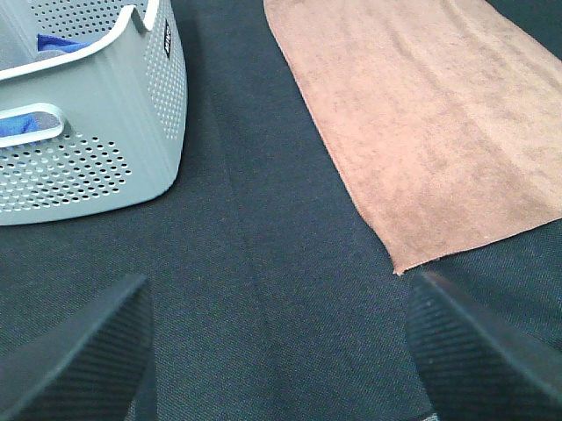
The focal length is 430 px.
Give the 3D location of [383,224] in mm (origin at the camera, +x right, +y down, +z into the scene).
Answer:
(102, 32, 428)

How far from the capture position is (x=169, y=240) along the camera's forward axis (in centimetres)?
44.1

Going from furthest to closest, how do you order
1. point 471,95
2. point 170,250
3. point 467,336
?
point 471,95
point 170,250
point 467,336

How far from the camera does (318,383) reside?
0.340m

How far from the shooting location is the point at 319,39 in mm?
647

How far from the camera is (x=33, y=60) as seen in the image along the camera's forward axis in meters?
0.614

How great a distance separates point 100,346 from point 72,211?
1.322 feet

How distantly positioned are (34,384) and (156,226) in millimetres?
397

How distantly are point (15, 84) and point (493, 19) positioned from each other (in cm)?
61.1

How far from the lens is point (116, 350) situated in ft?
0.316

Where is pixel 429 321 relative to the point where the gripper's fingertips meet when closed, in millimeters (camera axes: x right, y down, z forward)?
(37, 0, -15)

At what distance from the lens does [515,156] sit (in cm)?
46.1

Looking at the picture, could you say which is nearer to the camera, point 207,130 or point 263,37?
point 207,130

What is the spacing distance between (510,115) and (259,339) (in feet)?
1.245

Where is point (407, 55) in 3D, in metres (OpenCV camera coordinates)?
(0.174, -0.186, 0.596)

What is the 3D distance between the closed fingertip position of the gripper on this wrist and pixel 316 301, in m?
0.272

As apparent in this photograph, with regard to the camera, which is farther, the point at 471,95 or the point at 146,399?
the point at 471,95

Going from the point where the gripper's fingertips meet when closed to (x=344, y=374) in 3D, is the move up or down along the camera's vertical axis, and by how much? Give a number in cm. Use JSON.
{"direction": "down", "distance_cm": 11.2}

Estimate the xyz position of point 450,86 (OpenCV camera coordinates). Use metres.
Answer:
(0.213, -0.132, 0.546)

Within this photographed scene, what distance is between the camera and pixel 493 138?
18.96 inches

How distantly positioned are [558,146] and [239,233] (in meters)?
0.350

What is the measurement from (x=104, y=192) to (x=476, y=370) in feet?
1.361

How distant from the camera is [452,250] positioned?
0.401 metres

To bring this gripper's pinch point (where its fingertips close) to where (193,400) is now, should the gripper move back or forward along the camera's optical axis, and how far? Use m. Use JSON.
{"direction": "forward", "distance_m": 0.220}

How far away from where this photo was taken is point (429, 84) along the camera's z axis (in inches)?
21.76

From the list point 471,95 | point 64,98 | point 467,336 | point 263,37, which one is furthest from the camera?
point 263,37

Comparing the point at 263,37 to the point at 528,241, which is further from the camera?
the point at 263,37
